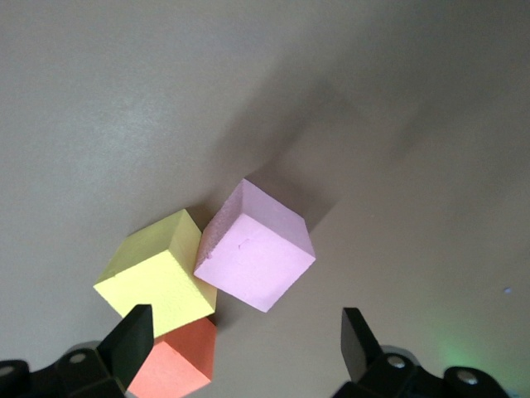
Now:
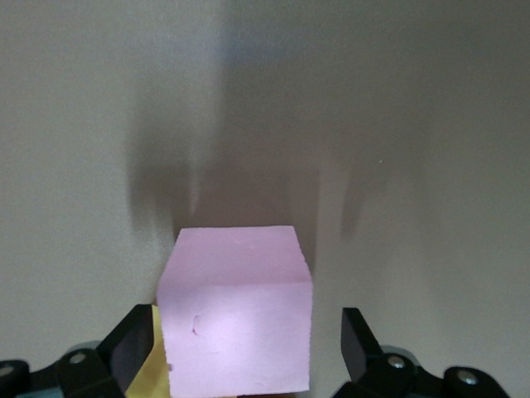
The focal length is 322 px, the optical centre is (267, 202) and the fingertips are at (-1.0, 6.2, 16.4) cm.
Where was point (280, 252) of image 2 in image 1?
[299, 231]
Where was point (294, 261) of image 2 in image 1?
[306, 241]
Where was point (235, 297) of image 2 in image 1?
[274, 242]
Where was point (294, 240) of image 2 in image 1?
[305, 228]
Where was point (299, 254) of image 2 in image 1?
[308, 238]
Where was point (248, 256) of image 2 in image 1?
[283, 223]
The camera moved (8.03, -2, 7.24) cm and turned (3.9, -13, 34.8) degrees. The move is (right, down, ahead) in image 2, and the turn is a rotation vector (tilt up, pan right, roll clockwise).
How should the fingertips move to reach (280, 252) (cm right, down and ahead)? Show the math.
Match in image 1: (299, 231)
Lens distortion: small
Without the rotation = (299, 231) rotated by (-3.9, 13, -34.8) degrees = (390, 207)
Disparity in x = 390 - 280 = 110 px
Pixels from centre = 390 - 267 = 123 px
Depth = (focal length * move right - pixels from centre * move ahead) / disparity = (322 * 8.03 - 123 * 7.24) / 110 = (2585.66 - 890.52) / 110 = 1695.14 / 110 = 15.4 cm
Right of the camera = (x - centre x) * depth / focal length = (280 - 267) * 15.4 / 322 = 0.6 cm
Down from the camera = (y - centre y) * depth / focal length = (252 - 202) * 15.4 / 322 = 2.4 cm
Offset = (right, down, depth) - fingertips = (0.6, 2.4, 15.4) - (-1.0, 6.2, 16.4) = (1.6, -3.8, -1.0) cm
Would the fingertips close on that exact spot? no
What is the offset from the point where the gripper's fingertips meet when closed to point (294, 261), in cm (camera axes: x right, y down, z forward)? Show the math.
Match in image 1: (306, 241)
Lens distortion: small
Without the rotation = (306, 241) rotated by (-3.9, 13, -34.8) degrees = (403, 211)
Disparity in x = 403 - 294 = 109 px
Pixels from centre = 403 - 267 = 136 px
Depth = (focal length * move right - pixels from centre * move ahead) / disparity = (322 * 8.03 - 136 * 7.24) / 109 = (2585.66 - 984.64) / 109 = 1601.02 / 109 = 14.7 cm
Right of the camera = (x - centre x) * depth / focal length = (294 - 267) * 14.7 / 322 = 1.2 cm
Down from the camera = (y - centre y) * depth / focal length = (261 - 202) * 14.7 / 322 = 2.7 cm
Offset = (right, down, depth) - fingertips = (1.2, 2.7, 14.7) - (-1.0, 6.2, 16.4) = (2.2, -3.5, -1.7) cm
Would the fingertips close on that exact spot? no
